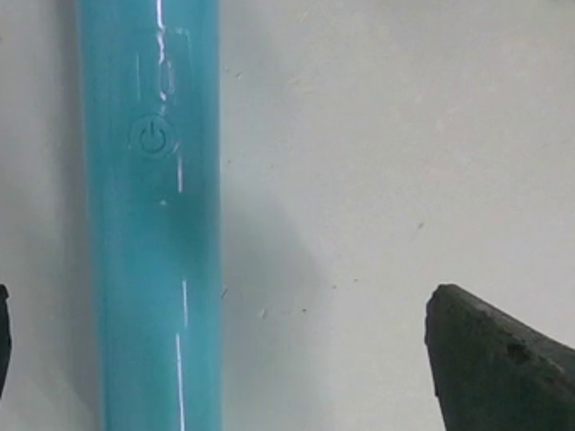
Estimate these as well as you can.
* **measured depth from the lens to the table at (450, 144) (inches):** 8.0
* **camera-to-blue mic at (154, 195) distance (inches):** 6.6
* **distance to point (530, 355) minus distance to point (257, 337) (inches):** -4.0
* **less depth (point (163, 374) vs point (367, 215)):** point (163, 374)
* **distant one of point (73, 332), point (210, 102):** point (73, 332)
